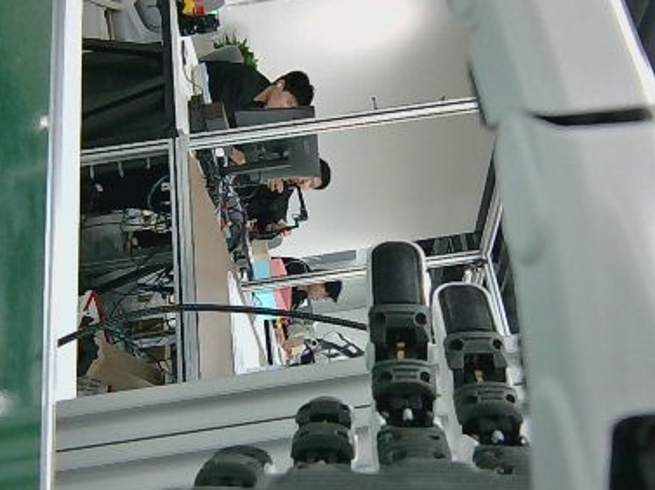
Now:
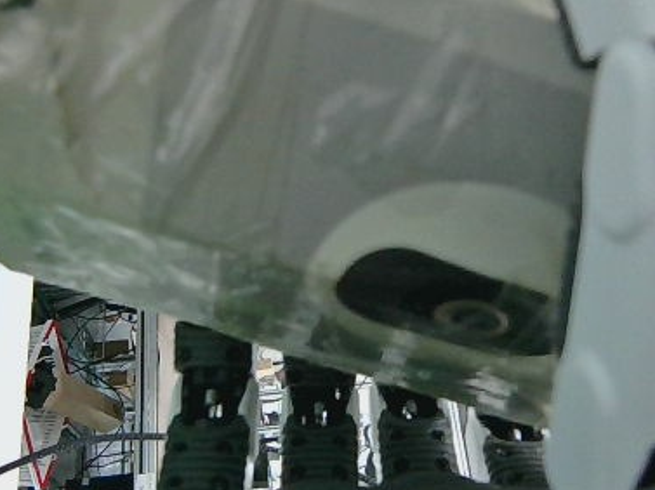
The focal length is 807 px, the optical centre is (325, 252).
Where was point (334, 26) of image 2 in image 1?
out of view
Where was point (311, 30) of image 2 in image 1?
out of view
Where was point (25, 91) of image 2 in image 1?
out of view
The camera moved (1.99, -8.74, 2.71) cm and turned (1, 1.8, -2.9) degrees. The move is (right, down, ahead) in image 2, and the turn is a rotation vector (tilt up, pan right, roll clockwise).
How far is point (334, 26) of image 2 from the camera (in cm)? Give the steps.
Same point in image 1: out of view, so can't triangulate
Depth ≈ 8.5 cm
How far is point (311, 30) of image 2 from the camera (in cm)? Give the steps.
Same point in image 1: out of view, so can't triangulate
Depth ≈ 8.5 cm
